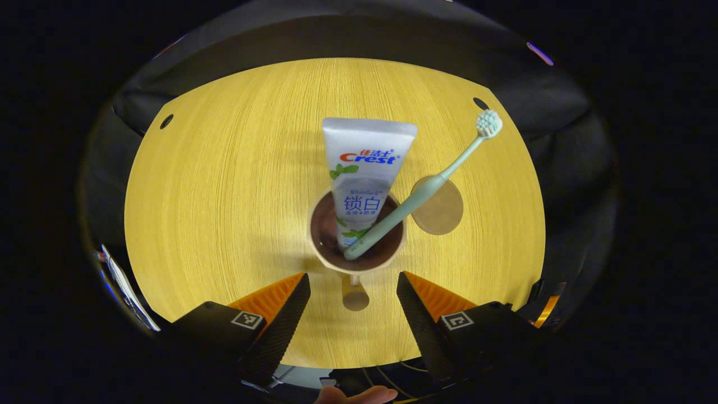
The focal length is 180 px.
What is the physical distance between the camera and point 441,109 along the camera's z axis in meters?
0.346

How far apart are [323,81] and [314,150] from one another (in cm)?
22.6

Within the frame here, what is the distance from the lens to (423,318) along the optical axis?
85 mm

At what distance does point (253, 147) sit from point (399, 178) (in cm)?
27.6

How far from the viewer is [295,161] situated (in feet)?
0.929

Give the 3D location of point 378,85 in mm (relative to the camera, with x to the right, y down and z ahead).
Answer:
(51, -323, 327)

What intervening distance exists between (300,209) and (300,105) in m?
0.247

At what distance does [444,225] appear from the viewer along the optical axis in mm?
294

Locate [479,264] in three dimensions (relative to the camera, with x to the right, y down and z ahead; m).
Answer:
(0.257, 0.137, 0.293)

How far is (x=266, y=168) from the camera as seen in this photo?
275 mm

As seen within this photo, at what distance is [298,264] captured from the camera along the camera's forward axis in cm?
25.6

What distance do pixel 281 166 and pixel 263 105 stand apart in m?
0.190

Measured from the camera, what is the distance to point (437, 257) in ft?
0.940

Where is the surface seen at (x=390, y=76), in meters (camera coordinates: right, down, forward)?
(0.086, -0.377, 0.338)

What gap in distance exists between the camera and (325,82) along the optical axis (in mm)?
321

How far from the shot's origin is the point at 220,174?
262mm

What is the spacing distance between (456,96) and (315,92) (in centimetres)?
38.8

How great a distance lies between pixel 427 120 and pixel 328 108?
0.693 ft
